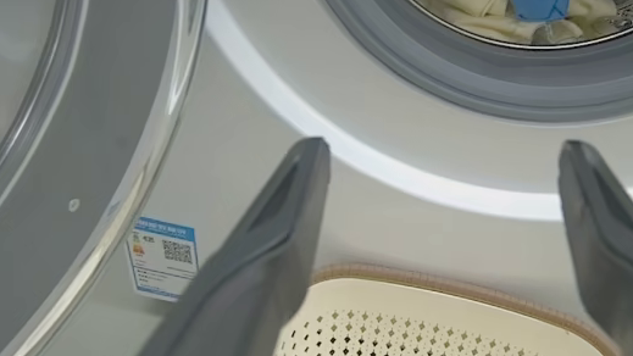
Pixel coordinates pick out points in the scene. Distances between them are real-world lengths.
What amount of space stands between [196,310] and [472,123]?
360 millimetres

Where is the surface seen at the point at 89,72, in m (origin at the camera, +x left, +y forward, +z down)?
(0.097, 0.279, -0.047)

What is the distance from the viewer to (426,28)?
403 millimetres

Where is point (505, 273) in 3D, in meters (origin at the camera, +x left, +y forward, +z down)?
(-0.150, 0.478, 0.078)

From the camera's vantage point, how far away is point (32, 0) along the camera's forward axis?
0.251 m

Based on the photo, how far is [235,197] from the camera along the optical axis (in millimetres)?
499

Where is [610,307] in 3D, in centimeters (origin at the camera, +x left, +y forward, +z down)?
(-3.9, 7.9, 1.8)

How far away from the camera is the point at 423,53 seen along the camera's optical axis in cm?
39.0

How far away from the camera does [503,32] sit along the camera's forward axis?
0.459m

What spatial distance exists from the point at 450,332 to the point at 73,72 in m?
0.370

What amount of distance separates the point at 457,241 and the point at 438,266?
3.5cm

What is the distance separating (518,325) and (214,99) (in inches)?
11.64

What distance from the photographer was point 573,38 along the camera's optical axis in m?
0.479

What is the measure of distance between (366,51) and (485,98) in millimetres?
87

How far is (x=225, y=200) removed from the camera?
0.507m

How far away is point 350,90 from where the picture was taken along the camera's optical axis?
16.68 inches

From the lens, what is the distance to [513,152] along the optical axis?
420mm
